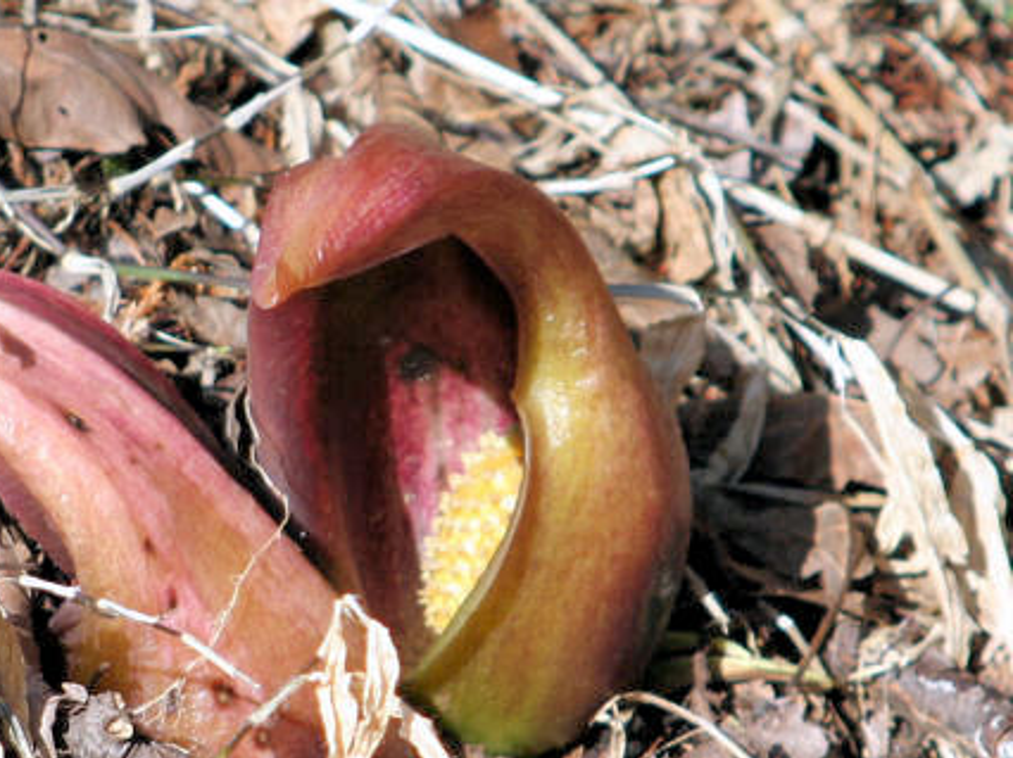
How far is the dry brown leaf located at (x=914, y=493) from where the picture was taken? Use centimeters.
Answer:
about 36.9 cm
